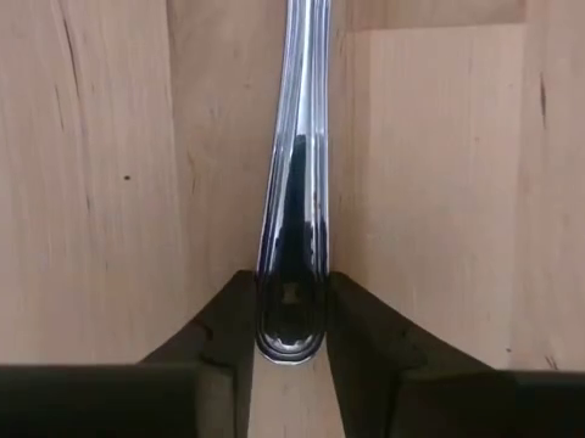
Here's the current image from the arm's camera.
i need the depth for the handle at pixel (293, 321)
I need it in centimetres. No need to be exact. 10 cm
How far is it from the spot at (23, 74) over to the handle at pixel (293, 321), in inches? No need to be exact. 3 in
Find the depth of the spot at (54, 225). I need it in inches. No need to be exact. 4 in
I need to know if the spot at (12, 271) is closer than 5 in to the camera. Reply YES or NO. YES
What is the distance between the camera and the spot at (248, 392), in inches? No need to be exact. 3 in
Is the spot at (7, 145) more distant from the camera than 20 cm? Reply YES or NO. NO
